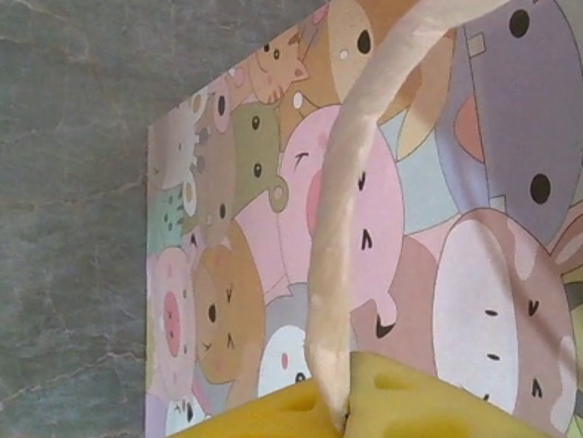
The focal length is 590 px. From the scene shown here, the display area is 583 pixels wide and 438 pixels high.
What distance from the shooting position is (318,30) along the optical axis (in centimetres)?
17.1

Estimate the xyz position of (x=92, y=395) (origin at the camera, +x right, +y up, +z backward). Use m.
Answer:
(-0.093, -0.082, -0.288)

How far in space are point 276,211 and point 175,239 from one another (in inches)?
3.83

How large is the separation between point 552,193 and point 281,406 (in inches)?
2.48

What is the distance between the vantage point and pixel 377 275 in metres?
0.145

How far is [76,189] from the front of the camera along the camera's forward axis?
29.3cm

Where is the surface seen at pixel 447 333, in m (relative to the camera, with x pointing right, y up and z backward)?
(0.034, -0.025, -0.127)

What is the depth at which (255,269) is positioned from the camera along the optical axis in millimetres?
201

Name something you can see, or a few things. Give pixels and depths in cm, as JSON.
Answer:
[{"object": "white handle", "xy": [340, 186], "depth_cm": 7.5}]

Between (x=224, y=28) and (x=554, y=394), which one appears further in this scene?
(x=224, y=28)

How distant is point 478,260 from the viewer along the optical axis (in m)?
0.119

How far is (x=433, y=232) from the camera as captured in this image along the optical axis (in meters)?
0.129

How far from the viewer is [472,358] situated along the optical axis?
122mm

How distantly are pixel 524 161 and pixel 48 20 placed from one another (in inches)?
10.36

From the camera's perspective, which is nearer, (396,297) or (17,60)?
(396,297)

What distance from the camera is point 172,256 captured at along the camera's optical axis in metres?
0.276

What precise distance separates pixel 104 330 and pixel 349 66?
197mm

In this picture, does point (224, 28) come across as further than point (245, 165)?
Yes
